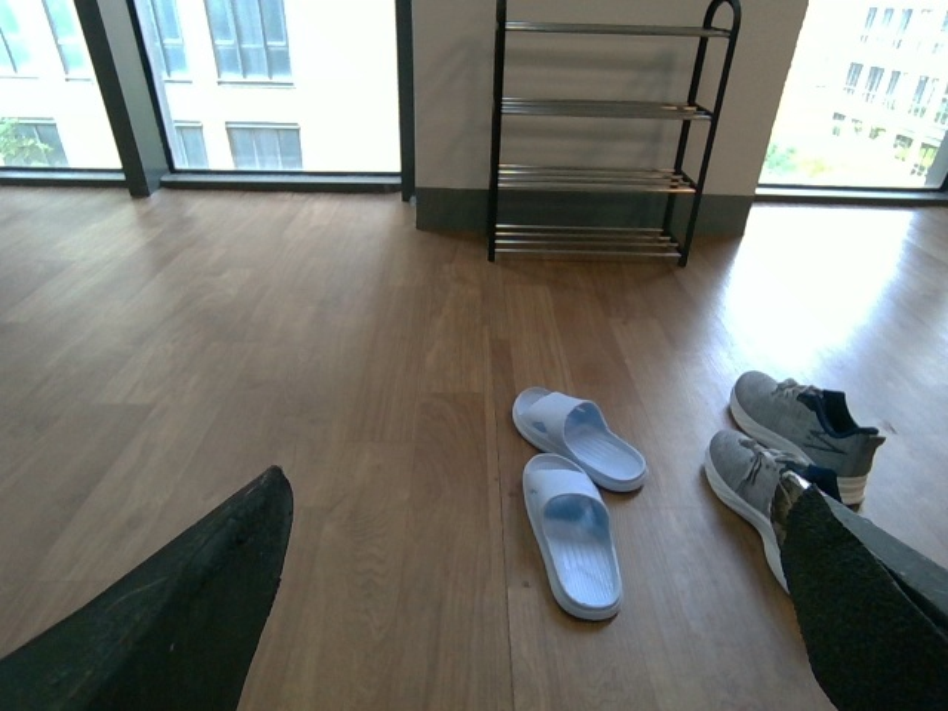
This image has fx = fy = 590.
**Which side of the frame, right or left, holds the grey shoe seen at [805, 421]?
A. left
B. right**
B. right

**A gripper sweeps horizontally across the image from the left edge to the right edge. Which does it pass first, the grey shoe seen at [805, 421] or the pale blue-white foam slide seen at [565, 425]?
A. the grey shoe
B. the pale blue-white foam slide**
B. the pale blue-white foam slide

